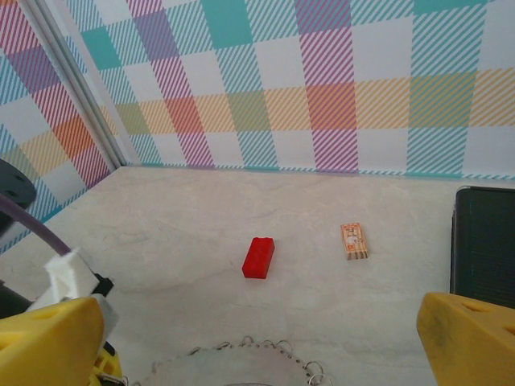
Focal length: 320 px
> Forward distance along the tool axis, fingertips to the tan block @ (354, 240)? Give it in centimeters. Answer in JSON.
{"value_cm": 30.4}
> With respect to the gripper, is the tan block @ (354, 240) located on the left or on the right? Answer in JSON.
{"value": "right"}
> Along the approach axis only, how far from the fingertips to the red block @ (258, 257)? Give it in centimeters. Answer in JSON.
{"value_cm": 29.8}
